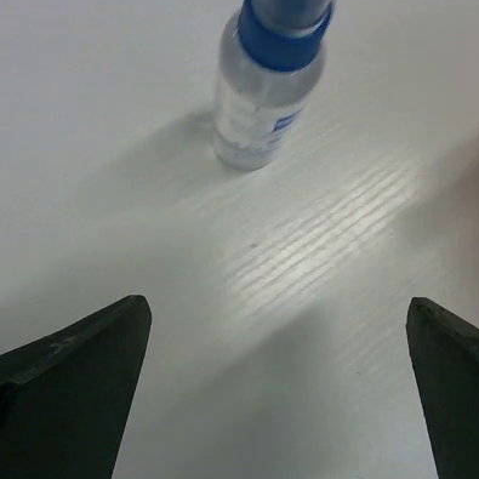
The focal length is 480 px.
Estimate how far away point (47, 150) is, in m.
0.19
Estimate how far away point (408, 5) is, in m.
0.23
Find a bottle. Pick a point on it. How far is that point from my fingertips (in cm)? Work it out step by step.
Where the fingertips would meet: pixel (275, 305), depth ≈ 14.9 cm
Bottle: pixel (271, 50), depth ≈ 11.5 cm
Ahead = object depth - fingertip depth = 11.5 - 14.9 = -3.4 cm
Right of the fingertips ≈ 0.0 cm
Down from the fingertips ≈ -6.6 cm
Distance = sqrt(ahead^2 + right^2 + down^2) = sqrt((-3.4)^2 + 0.0^2 + (-6.6)^2) = 7.4 cm
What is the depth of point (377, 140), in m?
0.22
